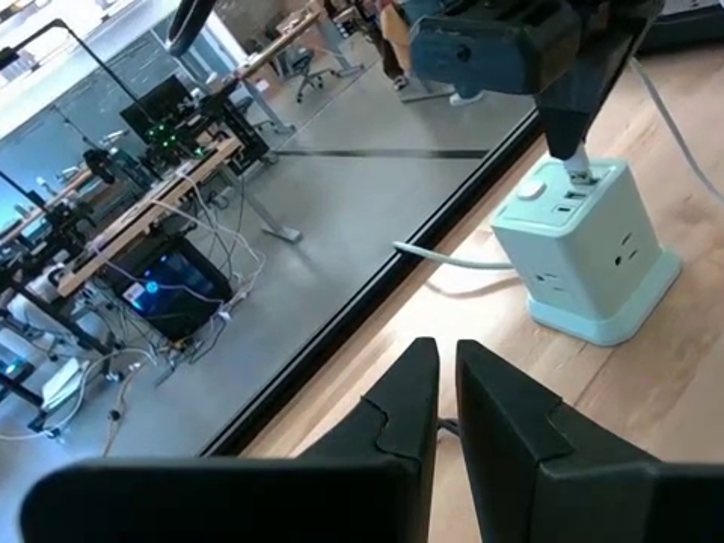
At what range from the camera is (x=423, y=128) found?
3.389 m

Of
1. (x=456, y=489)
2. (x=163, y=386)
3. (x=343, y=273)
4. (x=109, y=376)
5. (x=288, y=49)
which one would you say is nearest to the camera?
(x=456, y=489)

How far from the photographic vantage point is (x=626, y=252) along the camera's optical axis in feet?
0.880

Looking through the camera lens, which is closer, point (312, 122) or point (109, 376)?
point (109, 376)

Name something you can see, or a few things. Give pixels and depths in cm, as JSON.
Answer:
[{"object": "cube", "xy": [587, 257], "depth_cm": 25.6}]

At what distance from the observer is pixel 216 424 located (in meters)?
2.260

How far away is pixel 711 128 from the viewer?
1.190 ft

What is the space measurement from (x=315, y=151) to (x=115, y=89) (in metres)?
1.605

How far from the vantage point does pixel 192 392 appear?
2.619 meters

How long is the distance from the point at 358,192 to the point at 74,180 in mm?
1988

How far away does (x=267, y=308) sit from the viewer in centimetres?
281.8

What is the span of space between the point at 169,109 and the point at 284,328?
6.604ft

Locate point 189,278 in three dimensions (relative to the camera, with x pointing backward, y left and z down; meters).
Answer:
(-2.999, 1.021, 0.041)

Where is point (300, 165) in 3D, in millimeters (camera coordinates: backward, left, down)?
(-4441, 536, -951)

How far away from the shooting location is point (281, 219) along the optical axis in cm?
372.2

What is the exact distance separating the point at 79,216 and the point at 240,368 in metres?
1.651

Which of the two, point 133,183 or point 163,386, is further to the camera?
point 133,183

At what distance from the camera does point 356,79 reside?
5.365 m
